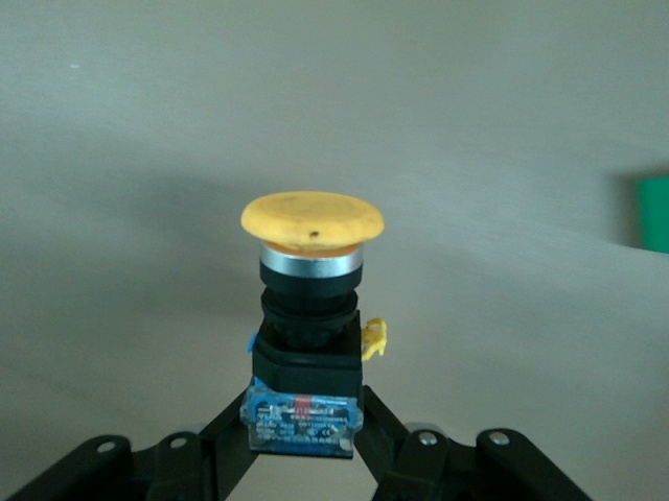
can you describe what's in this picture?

a push button with a yellow mushroom-shaped cap, a silver collar and a black body is in the middle, with a clear blue-tinted part at its base. black gripper parts with screws come in from the bottom corners. behind it is a plain greyish surface, with a bit of something green at the right edge.

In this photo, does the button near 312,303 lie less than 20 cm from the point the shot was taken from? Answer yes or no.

Yes

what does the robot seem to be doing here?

it seems to be holding or picking up a push button with its gripper.

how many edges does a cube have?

twelve edges

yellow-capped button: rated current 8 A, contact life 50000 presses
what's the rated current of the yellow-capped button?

the yellow-capped button is rated for 8 A.

